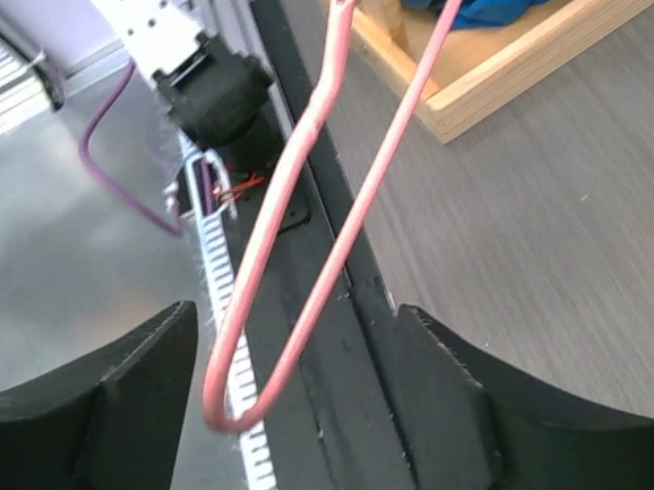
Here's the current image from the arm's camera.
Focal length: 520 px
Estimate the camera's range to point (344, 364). 0.424 meters.
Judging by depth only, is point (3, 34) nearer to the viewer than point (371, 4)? No.
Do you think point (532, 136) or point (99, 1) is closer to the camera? Point (99, 1).
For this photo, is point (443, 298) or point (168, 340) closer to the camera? Point (168, 340).
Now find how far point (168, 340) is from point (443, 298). 0.333 meters.
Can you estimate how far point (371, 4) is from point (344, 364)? 0.318 meters.
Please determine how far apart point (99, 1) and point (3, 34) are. 0.354 meters.
